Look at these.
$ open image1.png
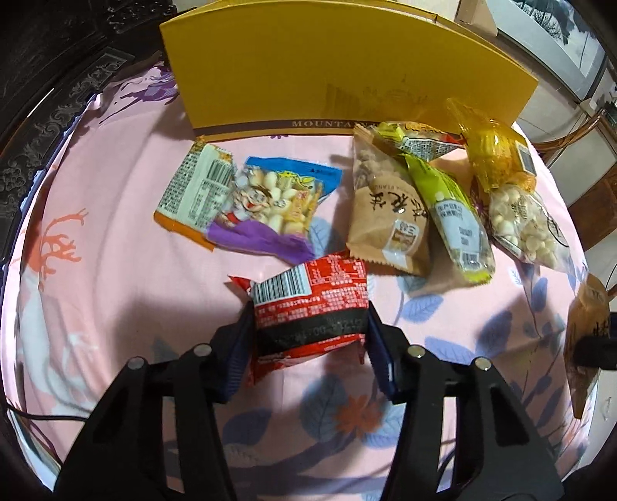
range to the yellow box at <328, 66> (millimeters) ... 130
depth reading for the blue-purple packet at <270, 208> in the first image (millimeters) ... 137
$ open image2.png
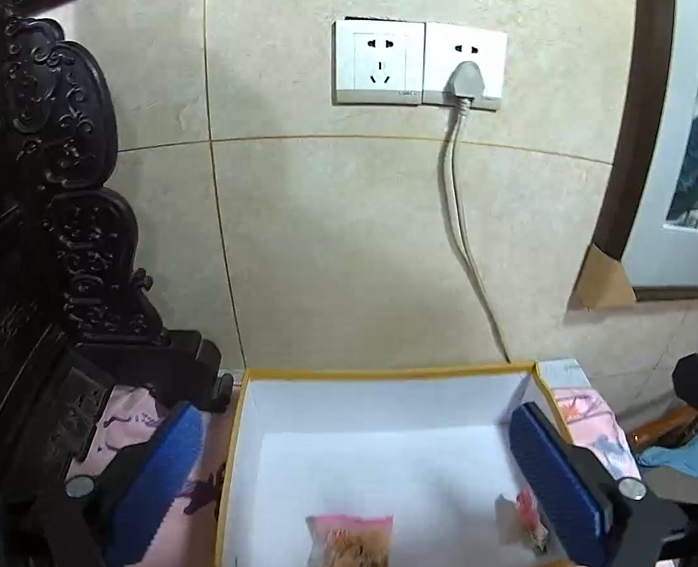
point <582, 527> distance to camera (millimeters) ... 64
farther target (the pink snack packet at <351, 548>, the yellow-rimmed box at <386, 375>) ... yellow-rimmed box
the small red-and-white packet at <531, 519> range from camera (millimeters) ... 348
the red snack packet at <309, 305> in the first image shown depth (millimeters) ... 99
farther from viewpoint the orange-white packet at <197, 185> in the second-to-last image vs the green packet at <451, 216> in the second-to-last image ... orange-white packet
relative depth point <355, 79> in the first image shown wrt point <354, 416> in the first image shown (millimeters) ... 37
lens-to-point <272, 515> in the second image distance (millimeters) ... 365
